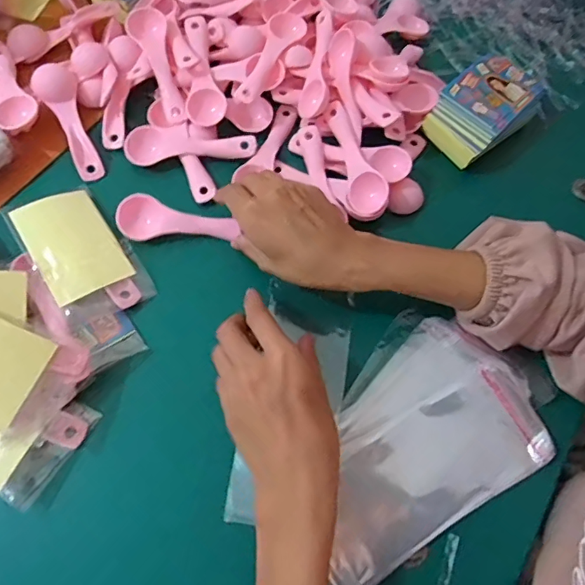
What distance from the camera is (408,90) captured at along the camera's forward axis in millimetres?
441

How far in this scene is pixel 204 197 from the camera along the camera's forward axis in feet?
1.409

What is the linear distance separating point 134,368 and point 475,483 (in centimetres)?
26.0

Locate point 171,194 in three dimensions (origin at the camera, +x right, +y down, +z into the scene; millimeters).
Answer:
(-105, -87, 435)

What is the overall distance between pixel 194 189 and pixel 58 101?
144 millimetres

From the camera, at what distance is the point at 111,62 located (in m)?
0.447

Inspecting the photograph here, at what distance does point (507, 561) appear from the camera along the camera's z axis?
13.68 inches

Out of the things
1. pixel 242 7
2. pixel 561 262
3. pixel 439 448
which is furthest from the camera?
pixel 242 7

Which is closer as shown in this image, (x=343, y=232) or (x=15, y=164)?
(x=343, y=232)

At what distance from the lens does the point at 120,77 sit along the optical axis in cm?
44.9

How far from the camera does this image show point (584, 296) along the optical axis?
323mm

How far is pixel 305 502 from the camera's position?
0.977 feet

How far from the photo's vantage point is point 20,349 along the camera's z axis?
1.135 ft

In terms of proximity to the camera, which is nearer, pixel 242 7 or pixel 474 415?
pixel 474 415

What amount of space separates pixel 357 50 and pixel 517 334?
279mm

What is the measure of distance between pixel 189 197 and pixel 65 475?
22.7cm

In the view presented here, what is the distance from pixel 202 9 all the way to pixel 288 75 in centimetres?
11.5

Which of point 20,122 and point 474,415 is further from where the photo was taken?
point 20,122

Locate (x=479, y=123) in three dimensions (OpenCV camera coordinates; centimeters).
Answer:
(16.6, -15.0, 42.1)

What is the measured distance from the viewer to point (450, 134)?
1.419 ft

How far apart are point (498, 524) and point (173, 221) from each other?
0.329 m

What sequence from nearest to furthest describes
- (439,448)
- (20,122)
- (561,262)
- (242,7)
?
1. (561,262)
2. (439,448)
3. (20,122)
4. (242,7)

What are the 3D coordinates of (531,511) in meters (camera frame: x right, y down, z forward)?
(0.166, 0.149, 0.355)
